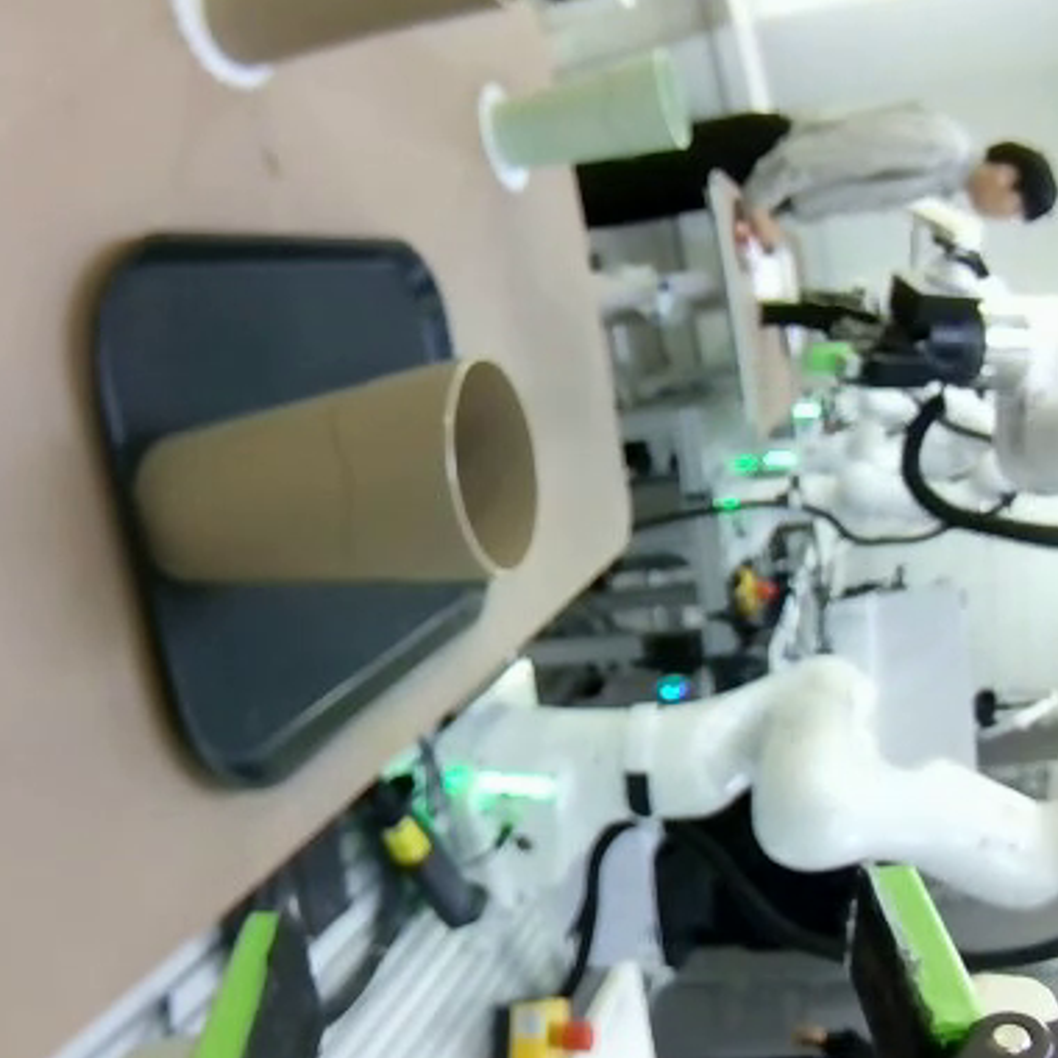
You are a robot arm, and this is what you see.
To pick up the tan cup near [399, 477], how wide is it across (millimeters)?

71 millimeters or so.

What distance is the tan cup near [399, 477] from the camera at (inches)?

It's roughly 13.8 inches from the lens.

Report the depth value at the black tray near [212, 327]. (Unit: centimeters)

About 47.7 centimeters.

